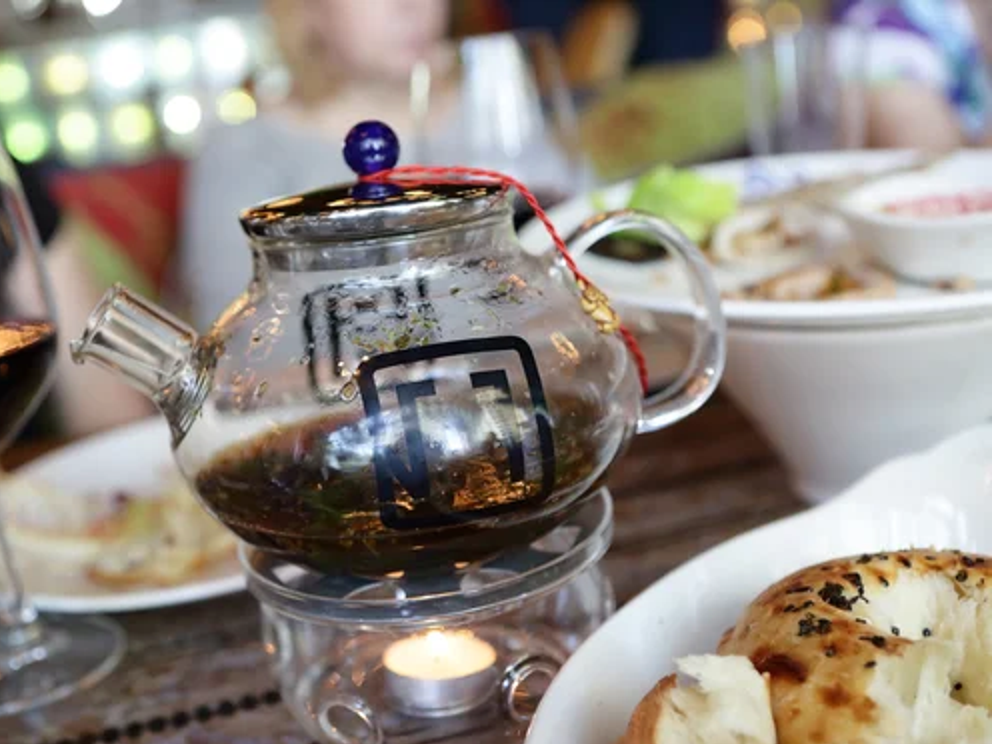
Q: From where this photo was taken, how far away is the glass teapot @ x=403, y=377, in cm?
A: Approximately 48.1 centimeters.
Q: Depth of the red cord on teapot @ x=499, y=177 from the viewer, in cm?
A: Approximately 51.4 centimeters.
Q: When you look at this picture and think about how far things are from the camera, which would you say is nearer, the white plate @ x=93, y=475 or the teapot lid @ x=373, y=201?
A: The teapot lid.
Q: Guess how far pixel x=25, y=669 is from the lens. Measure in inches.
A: Approximately 24.4 inches.
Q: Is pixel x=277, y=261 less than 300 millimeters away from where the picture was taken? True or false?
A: False.
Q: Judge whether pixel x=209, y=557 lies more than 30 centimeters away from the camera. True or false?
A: True.
